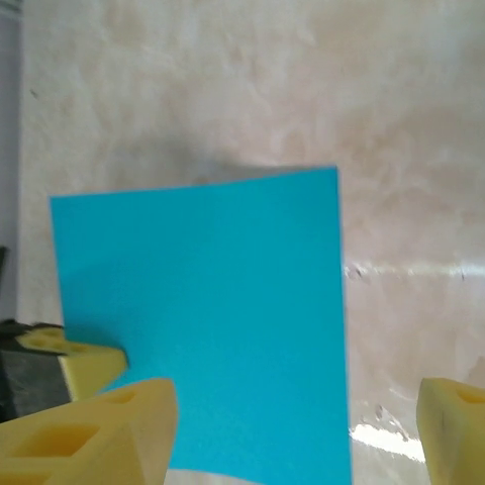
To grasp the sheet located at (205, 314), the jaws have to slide left.
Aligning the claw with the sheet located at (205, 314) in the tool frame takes 2.2 in to the left and 2.9 in down.
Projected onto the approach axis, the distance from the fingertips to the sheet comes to 5.3 in.
